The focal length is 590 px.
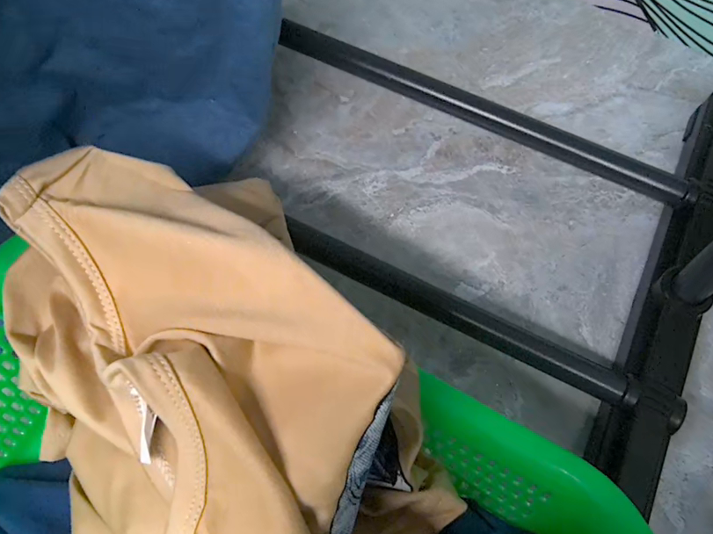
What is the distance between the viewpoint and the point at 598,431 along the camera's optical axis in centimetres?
37.6

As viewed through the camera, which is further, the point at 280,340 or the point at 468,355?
the point at 468,355

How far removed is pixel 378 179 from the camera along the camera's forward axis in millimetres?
475

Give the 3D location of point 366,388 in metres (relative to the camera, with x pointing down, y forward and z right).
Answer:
(0.041, 0.210, 0.003)

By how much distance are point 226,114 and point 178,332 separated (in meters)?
0.198

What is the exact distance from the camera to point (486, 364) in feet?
1.326

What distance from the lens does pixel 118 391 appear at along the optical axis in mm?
229

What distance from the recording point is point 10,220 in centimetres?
24.0

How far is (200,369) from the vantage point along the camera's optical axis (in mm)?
210

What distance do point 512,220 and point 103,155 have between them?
30.3 cm

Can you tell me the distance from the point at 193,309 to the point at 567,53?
444 millimetres

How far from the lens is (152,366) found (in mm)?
204

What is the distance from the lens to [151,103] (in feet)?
1.262

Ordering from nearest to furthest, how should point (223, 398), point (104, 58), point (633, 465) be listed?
point (223, 398) → point (633, 465) → point (104, 58)

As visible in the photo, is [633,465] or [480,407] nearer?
[480,407]

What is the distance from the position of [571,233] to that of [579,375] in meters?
0.124

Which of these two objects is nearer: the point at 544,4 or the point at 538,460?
the point at 538,460

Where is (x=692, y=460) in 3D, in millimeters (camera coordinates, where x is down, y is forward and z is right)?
(116, 379, 213)

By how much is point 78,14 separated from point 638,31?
465 mm

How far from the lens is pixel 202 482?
0.694 feet

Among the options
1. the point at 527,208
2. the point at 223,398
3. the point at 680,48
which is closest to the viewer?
the point at 223,398

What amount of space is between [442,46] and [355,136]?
12.2 centimetres

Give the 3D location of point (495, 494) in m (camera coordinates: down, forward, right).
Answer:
(0.112, 0.305, 0.073)
